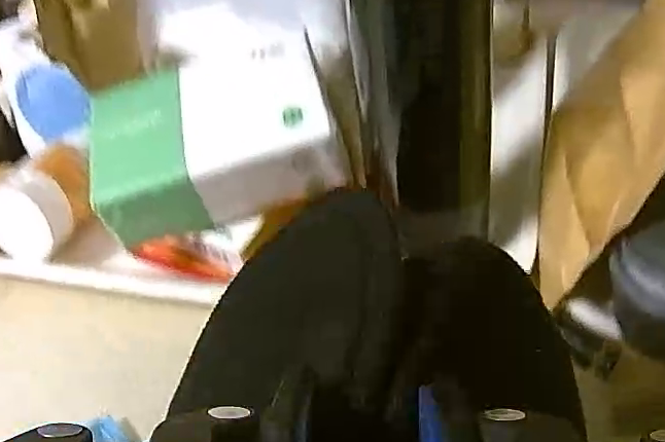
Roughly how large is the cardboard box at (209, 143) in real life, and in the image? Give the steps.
Physical size ~ 13.1 cm
Edges: (90, 174), (329, 113)
Apparent size = sqrt((329 - 90)**2 + (174 - 113)**2) = 247 px
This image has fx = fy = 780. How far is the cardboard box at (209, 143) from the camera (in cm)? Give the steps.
Depth = focal length * physical size / apparent size = 780 * 13.1 / 247 = 41.4 cm
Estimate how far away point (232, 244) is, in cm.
41.7
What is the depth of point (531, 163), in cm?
46.8
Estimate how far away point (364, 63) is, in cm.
34.2
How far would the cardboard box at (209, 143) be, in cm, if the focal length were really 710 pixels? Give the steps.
Depth = focal length * physical size / apparent size = 710 * 13.1 / 247 = 37.7 cm
